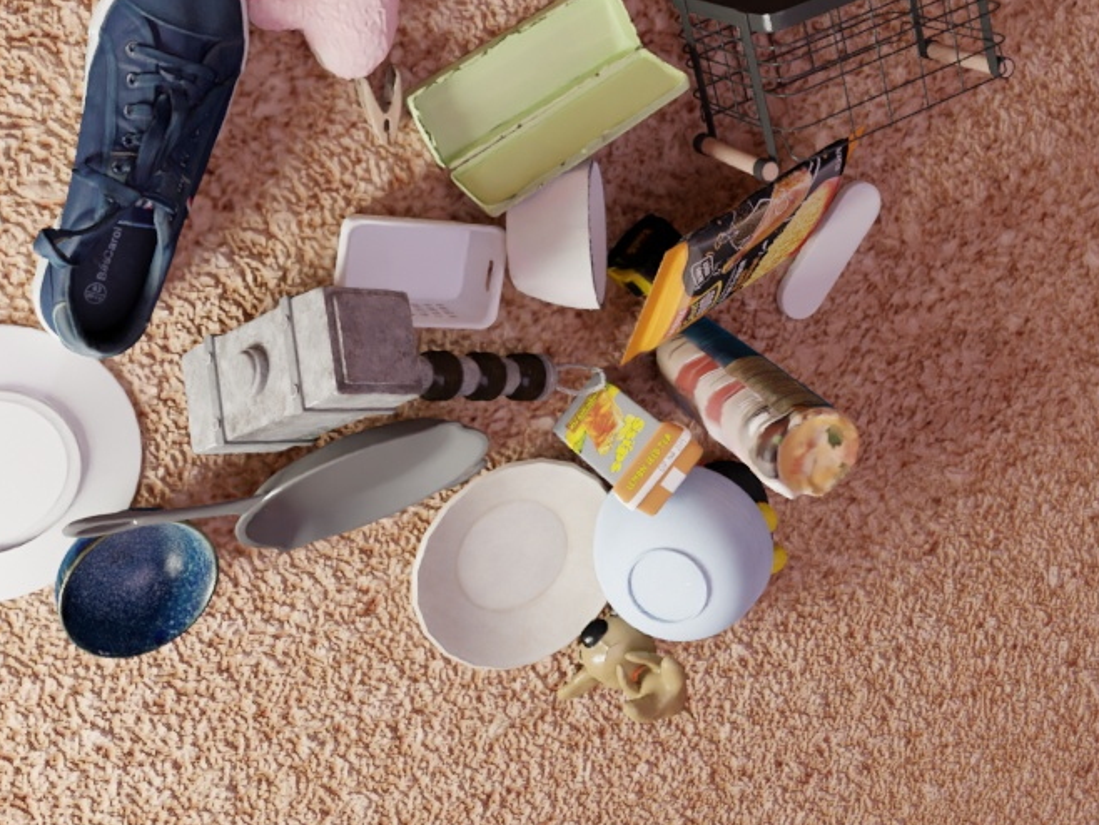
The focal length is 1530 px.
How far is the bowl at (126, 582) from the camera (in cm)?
110.0
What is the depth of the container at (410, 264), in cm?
114.8
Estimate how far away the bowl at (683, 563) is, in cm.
123.5
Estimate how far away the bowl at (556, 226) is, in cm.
116.6
